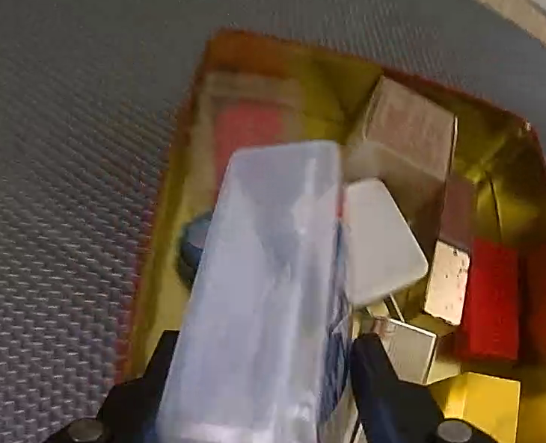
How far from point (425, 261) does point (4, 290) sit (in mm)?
182

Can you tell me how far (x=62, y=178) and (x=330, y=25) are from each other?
20.3cm

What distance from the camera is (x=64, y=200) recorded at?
7.79 inches

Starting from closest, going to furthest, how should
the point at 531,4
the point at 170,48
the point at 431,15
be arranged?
the point at 170,48 < the point at 431,15 < the point at 531,4

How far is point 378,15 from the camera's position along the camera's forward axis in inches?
12.21

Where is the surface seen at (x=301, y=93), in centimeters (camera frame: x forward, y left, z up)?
(21.4, -1.4, 6.1)

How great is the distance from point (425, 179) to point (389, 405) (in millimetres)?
127

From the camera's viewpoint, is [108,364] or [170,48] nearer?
[108,364]

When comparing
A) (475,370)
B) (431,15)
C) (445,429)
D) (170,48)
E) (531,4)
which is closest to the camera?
(445,429)

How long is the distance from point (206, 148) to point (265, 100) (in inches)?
1.51

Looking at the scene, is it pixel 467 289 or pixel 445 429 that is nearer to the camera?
pixel 445 429

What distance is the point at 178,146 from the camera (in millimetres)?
174

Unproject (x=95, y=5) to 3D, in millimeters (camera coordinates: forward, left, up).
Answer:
(261, 117, 142)

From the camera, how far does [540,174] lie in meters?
0.206

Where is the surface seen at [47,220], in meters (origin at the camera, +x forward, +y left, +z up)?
(0.192, 0.103, 0.001)

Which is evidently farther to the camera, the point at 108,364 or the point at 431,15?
the point at 431,15

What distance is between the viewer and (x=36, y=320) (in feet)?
0.564

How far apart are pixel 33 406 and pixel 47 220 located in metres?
0.084

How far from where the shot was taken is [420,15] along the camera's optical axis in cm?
32.3

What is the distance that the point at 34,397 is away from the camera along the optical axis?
0.158m

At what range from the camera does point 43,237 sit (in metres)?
0.188

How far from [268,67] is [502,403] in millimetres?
184

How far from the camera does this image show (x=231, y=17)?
0.909ft
